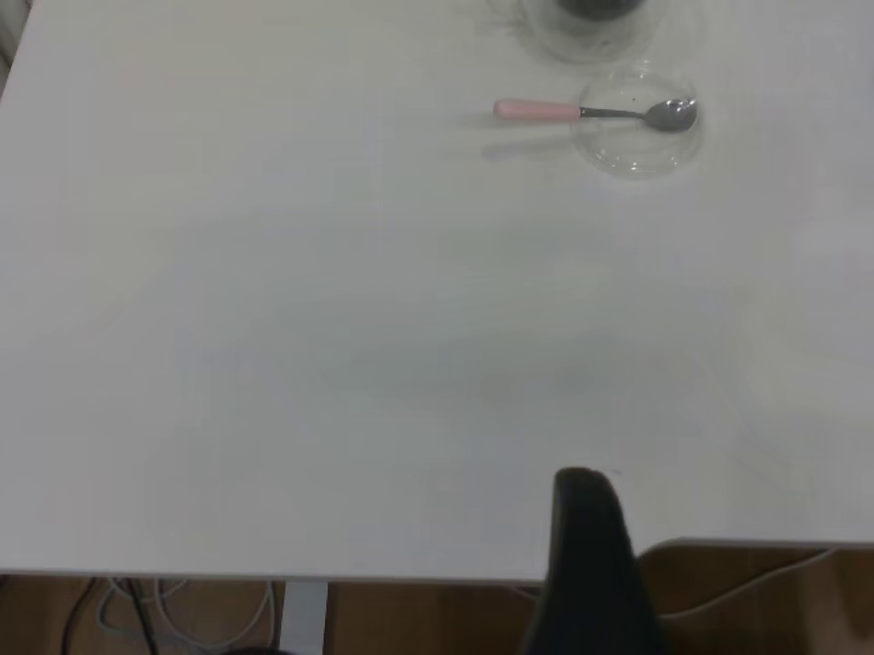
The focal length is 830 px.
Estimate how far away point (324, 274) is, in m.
0.527
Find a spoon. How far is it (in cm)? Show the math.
Location: (672, 115)
Edge pixels: (495, 115), (695, 115)
Apparent span = 695 - 495 = 200 px
True span ≈ 14.1 cm
Distance = focal length * true span / apparent span = 830 * 14.1 / 200 = 58.5 cm
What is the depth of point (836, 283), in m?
0.525
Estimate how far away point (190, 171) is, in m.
0.561
